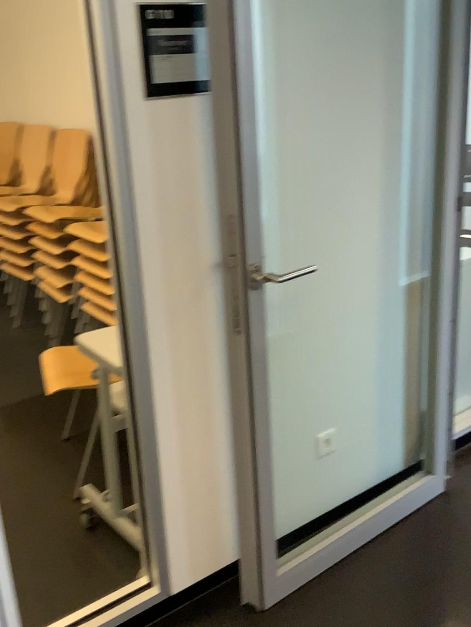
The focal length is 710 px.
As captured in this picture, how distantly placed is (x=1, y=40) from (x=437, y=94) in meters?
3.41

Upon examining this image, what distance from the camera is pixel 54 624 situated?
6.62ft

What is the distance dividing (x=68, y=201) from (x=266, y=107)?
2.26 metres

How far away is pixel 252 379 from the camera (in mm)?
1994

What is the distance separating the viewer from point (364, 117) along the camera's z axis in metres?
2.20

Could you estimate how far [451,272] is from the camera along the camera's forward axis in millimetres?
2414

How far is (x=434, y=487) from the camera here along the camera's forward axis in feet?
8.81

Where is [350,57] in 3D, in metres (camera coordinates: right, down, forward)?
(0.34, -0.76, 2.10)

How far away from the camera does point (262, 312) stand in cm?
212

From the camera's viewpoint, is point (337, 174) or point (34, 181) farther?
point (34, 181)

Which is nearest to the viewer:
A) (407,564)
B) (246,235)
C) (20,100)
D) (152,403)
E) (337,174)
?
(246,235)

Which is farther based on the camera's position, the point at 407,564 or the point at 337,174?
the point at 407,564

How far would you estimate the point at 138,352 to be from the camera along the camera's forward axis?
188cm

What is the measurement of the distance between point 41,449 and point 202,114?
6.33 ft

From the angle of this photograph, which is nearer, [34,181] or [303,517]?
[303,517]

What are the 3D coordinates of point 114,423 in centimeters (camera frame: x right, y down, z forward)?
(-36, 33, 218)

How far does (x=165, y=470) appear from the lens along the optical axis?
2056 mm

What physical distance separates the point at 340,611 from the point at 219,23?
1674 millimetres

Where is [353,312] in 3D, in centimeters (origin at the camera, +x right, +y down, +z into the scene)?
(40, 0, 240)

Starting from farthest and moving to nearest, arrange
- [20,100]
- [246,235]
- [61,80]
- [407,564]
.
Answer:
1. [20,100]
2. [61,80]
3. [407,564]
4. [246,235]

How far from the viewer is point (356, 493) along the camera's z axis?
8.55ft

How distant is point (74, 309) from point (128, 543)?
148cm

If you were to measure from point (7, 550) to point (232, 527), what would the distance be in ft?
2.86
